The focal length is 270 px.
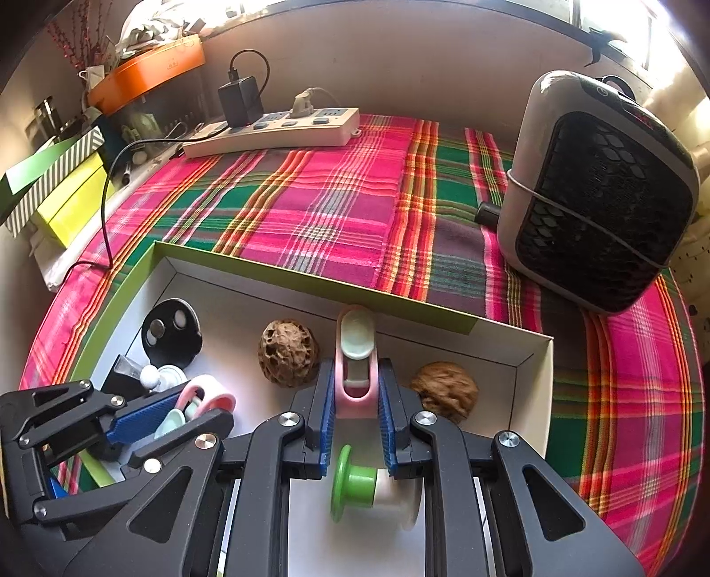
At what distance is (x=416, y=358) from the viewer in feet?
0.426

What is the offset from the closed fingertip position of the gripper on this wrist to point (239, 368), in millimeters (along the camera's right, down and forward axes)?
(-62, 1, 5)

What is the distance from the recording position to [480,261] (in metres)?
0.164

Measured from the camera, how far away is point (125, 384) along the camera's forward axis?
104 millimetres

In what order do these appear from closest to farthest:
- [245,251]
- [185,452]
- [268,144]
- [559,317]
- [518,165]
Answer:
[185,452]
[518,165]
[559,317]
[245,251]
[268,144]

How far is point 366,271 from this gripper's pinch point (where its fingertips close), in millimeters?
64

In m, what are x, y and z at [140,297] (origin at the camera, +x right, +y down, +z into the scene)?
(-0.148, 0.000, 0.147)

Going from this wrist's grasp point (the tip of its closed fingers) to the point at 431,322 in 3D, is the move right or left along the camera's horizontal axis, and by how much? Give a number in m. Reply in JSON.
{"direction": "right", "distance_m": 0.033}

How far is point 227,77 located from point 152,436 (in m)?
0.581

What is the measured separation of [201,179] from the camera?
0.266 metres

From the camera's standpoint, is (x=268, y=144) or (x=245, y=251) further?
(x=268, y=144)

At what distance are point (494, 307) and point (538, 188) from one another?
73 mm

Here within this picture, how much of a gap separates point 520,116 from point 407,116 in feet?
0.588

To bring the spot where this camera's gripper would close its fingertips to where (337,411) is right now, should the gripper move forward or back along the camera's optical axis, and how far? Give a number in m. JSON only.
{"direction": "back", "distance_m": 0.024}

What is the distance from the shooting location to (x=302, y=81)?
0.355 meters

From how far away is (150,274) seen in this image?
153mm

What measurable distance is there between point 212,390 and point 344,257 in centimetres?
11.1

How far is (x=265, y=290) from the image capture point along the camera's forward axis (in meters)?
0.144

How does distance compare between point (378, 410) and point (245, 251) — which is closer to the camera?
point (378, 410)

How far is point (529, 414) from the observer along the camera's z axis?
3.57 inches

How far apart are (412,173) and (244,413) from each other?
22.9cm

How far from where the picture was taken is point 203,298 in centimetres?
16.0

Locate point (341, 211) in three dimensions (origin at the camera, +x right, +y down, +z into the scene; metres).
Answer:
(-0.008, -0.065, 0.200)

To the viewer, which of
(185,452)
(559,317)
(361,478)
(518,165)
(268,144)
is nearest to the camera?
(185,452)

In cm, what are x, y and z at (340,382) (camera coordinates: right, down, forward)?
(-0.5, 3.4, 10.6)

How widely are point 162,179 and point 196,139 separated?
75 millimetres

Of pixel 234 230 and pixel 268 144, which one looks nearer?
pixel 234 230
